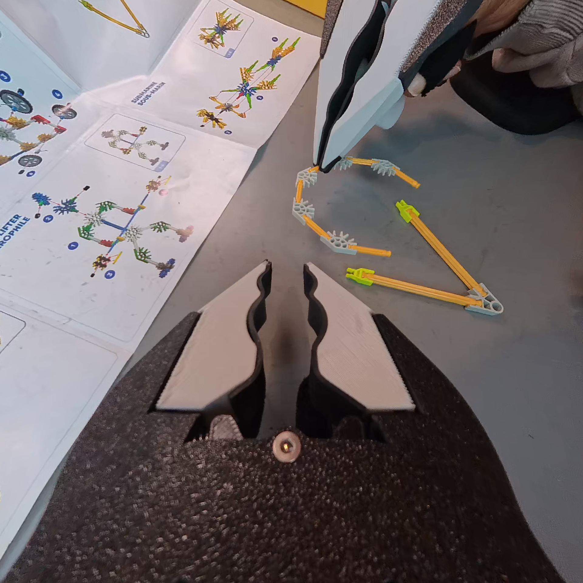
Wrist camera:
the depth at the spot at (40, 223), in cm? 18.2
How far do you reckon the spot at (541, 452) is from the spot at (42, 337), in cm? 31.2
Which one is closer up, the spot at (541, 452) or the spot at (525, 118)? spot at (541, 452)
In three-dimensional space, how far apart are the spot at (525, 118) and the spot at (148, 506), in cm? 39.0
